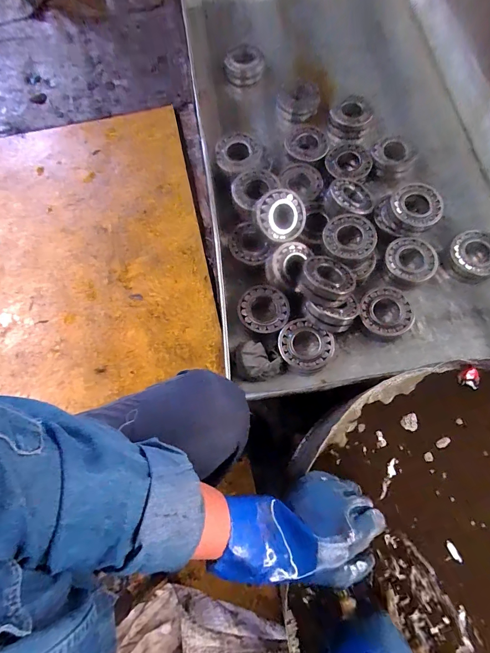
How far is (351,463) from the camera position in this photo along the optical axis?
1.609 ft

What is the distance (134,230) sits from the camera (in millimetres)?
1077

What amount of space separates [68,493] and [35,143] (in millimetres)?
1527

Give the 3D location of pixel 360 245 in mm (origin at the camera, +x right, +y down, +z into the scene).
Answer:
(253, -178, 741)

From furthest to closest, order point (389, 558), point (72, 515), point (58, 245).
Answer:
point (58, 245), point (389, 558), point (72, 515)

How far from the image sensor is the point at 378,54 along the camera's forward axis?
1068mm

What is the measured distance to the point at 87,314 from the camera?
3.126 feet

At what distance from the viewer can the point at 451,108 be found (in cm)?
75.4

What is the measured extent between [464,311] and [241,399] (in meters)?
0.61

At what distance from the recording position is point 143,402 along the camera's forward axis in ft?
1.26

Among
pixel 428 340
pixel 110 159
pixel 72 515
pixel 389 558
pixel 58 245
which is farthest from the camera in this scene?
pixel 110 159

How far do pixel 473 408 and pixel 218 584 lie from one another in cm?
62.9

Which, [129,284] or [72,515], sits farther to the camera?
[129,284]

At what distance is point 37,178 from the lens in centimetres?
123.7

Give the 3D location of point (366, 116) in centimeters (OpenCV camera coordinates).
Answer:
(30.9, -53.5, 86.2)

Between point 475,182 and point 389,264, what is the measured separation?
31.7 cm

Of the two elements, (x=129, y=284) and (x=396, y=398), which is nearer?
(x=396, y=398)

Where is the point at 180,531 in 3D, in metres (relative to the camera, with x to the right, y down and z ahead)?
(-0.054, 0.173, 0.285)

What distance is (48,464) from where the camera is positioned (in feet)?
0.73

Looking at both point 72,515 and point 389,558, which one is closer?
point 72,515

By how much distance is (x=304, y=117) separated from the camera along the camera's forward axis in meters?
0.91

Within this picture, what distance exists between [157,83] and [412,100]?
1137mm

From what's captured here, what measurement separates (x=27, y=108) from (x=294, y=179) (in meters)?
1.44
